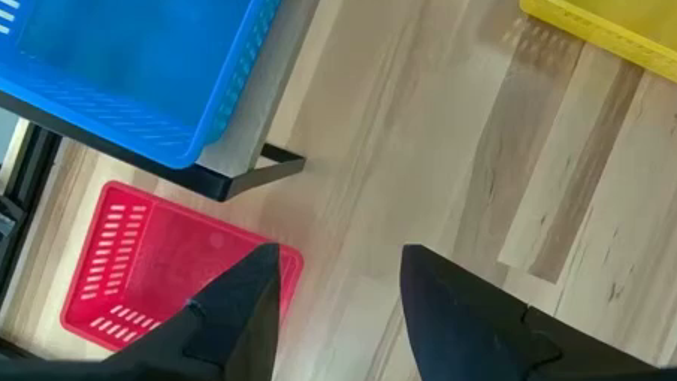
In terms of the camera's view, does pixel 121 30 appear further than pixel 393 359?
No

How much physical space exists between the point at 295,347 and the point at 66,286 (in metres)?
0.198

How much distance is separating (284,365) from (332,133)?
0.184m

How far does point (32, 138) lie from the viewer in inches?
14.79

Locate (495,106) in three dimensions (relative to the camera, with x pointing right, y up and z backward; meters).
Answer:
(0.115, 0.062, -0.365)

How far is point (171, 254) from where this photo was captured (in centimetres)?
38.1

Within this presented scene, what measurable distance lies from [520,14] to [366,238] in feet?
0.662

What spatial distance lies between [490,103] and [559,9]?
0.076 meters

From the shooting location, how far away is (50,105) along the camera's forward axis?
0.584 ft

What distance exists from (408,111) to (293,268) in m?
0.148

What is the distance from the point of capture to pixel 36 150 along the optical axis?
0.376 metres

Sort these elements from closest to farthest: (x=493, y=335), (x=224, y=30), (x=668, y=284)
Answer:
1. (x=493, y=335)
2. (x=224, y=30)
3. (x=668, y=284)

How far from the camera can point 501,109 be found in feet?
1.196

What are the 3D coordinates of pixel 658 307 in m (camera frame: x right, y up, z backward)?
(0.225, -0.082, -0.355)

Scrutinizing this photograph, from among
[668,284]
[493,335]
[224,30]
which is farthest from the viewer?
[668,284]

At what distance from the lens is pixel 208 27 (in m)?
0.223

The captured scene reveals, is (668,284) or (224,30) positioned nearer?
(224,30)

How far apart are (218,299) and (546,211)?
0.332m

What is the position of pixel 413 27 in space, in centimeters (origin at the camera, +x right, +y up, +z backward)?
(5.6, 12.4, -37.0)

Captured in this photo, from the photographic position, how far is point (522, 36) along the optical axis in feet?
1.195

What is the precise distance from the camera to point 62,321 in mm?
329

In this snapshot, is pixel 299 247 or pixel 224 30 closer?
pixel 224 30

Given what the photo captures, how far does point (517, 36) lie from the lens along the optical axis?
0.364 metres
